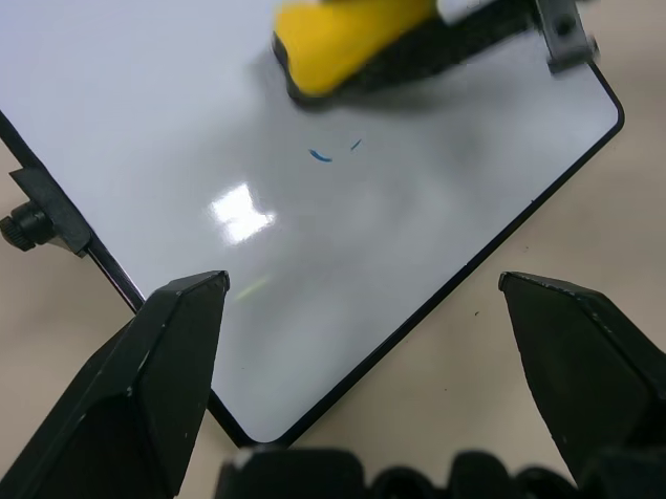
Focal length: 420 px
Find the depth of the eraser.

149 millimetres

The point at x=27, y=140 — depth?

133 millimetres

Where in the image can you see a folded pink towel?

There isn't a folded pink towel in this view.

